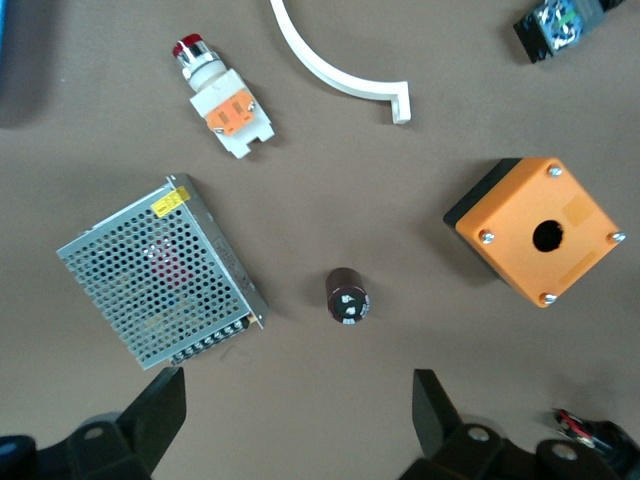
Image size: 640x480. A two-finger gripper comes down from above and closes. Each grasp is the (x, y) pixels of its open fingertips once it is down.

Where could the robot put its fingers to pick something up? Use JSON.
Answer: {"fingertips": [[192, 120], [258, 74]]}

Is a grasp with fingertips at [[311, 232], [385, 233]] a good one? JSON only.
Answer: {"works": false, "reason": "misses"}

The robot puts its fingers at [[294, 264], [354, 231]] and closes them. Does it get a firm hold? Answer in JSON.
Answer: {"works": false, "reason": "misses"}

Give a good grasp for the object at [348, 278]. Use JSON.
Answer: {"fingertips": [[313, 297], [376, 283]]}

